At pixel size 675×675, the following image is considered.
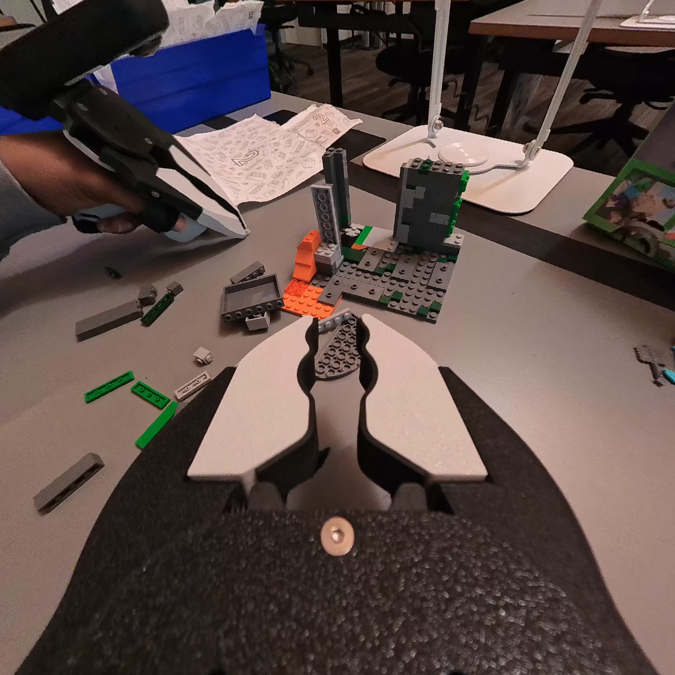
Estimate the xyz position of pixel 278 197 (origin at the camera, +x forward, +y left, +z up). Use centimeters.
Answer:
(35.2, 7.3, 17.4)

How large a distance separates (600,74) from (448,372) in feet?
5.950

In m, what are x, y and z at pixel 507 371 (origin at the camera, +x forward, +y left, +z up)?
(0.194, -0.117, -0.024)

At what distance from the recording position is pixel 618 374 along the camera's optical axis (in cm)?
18.8

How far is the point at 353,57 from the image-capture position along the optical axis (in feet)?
12.153

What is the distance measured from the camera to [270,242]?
299mm

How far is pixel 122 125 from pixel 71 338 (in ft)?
0.575

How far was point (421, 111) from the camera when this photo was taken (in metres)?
1.962

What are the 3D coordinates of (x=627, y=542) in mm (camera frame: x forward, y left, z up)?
(138, -141, -100)

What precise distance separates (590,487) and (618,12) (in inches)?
67.28

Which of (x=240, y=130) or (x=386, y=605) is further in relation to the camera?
(x=240, y=130)

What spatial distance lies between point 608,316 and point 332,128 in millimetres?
430

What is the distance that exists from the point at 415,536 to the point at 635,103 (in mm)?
2371

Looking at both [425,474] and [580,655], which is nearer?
[580,655]

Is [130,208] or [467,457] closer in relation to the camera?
[467,457]

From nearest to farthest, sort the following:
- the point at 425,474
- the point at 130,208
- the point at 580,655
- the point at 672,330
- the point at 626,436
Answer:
1. the point at 580,655
2. the point at 425,474
3. the point at 626,436
4. the point at 672,330
5. the point at 130,208

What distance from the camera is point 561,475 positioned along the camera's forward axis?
156mm

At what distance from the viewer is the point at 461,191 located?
221 millimetres

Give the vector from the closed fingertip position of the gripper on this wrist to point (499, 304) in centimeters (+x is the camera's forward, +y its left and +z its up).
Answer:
(8.5, -13.1, 1.8)

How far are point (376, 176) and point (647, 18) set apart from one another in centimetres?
131.9

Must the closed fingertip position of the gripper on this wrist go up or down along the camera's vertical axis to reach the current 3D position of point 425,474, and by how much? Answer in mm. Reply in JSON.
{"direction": "down", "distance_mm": 39}

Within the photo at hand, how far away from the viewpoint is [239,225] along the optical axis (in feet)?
0.959

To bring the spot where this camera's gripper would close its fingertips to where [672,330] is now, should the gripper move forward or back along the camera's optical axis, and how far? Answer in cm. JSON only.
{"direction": "forward", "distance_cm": 6.0}

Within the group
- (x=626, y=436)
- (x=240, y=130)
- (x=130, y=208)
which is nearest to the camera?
(x=626, y=436)

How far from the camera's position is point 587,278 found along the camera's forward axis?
239mm

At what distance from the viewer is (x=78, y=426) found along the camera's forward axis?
7.53 inches

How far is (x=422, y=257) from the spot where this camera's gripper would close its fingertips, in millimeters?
155
